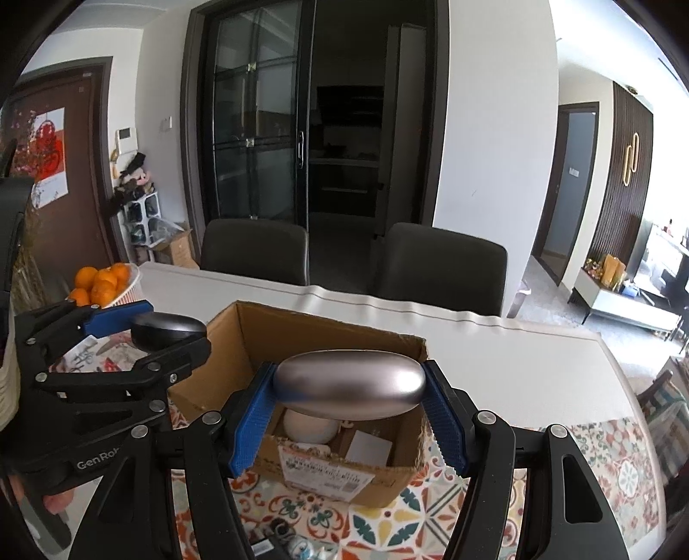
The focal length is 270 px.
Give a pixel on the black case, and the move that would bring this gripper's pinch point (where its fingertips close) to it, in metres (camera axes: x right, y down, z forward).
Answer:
(168,330), offset (-0.105, -0.017, -0.001)

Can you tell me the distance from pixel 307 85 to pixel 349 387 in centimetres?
153.5

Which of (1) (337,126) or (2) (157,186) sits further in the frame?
(1) (337,126)

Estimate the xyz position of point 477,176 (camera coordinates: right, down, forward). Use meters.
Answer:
(0.628, -0.586, 1.088)

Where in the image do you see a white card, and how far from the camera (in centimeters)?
(368,448), 27.7 centimeters

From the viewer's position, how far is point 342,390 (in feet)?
0.300

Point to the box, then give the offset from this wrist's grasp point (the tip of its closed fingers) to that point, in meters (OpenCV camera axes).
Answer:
(327,340), offset (-0.024, 0.013, 0.168)

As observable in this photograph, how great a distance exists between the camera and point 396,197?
57.48 inches

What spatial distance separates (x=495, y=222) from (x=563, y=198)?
2545 mm

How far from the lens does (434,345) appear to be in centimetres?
47.7

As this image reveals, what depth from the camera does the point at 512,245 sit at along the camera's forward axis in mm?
1231

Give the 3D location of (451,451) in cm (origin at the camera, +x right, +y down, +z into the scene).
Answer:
(3.2, 4.8, 6.8)

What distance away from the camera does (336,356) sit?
0.332 feet

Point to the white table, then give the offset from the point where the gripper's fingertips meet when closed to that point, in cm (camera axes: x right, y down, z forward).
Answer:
(517,366), offset (32.5, 9.8, 29.6)

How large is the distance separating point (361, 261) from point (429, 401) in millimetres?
2273

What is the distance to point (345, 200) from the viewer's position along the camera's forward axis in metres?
3.187

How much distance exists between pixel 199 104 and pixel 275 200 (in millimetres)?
899

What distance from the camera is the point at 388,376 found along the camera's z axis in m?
0.094

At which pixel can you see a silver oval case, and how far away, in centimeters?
(349, 390), 9.1 centimeters

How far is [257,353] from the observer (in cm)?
34.7

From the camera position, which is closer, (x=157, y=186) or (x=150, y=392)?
(x=150, y=392)

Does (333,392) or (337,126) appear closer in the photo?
(333,392)
